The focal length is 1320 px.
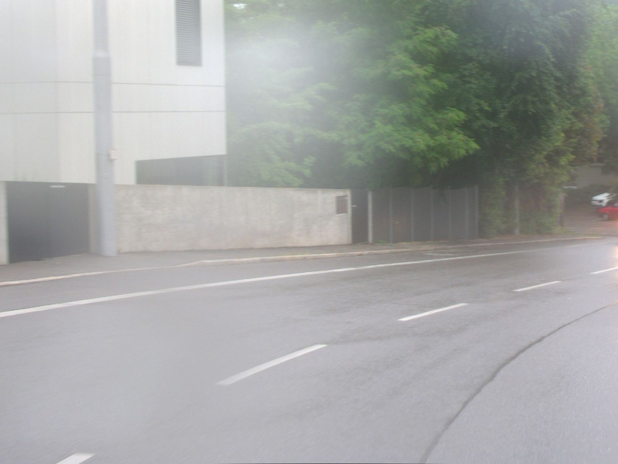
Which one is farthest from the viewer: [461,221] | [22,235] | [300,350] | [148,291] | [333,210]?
[461,221]

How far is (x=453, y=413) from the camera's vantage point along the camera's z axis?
10019mm

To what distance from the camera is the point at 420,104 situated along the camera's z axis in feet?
123

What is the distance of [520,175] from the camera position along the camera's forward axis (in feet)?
158

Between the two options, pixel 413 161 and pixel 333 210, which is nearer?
pixel 333 210

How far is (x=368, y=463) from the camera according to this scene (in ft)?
26.2

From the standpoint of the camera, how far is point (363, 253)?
31.9 m

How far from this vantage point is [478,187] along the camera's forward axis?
45777 mm

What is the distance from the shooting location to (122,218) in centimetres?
2454

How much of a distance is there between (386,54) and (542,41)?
15.9 ft

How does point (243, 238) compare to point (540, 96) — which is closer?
point (243, 238)

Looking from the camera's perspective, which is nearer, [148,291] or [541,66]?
[148,291]

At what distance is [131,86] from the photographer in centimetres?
2847

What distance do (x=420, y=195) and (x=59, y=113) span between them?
16135 millimetres

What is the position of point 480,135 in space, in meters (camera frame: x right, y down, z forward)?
(5.09, -2.86, 39.31)

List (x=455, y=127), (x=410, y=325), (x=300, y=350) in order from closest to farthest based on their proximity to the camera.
1. (x=300, y=350)
2. (x=410, y=325)
3. (x=455, y=127)

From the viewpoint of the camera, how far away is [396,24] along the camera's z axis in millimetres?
38087

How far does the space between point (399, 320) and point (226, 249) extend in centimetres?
1280

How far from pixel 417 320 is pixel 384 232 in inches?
820

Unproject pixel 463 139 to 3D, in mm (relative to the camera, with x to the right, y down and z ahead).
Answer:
(4398, -2612, 37712)

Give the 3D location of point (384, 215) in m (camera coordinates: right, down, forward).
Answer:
(2.15, -0.47, 37.64)

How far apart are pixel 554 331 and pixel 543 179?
33.9 meters

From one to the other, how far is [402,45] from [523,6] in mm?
4100
